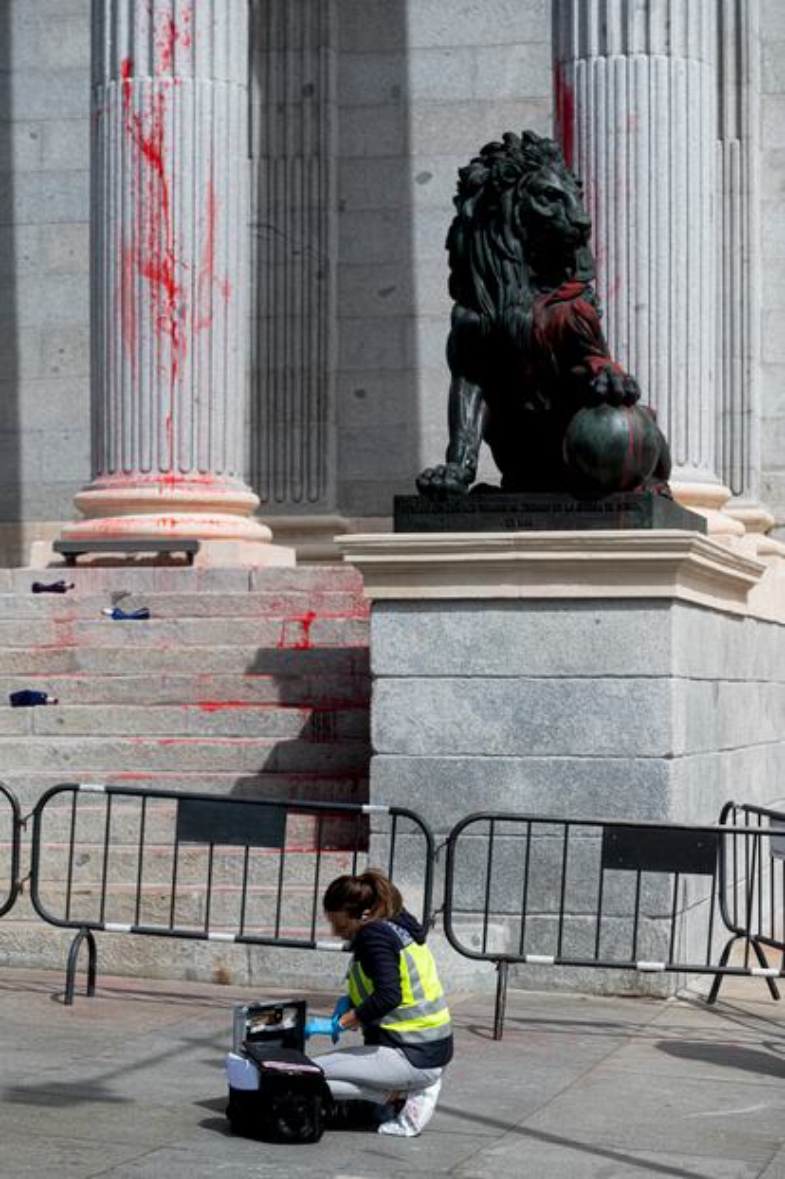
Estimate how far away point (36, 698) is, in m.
15.961
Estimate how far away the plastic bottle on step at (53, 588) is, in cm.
1801.6
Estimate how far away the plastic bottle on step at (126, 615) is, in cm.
1695.3
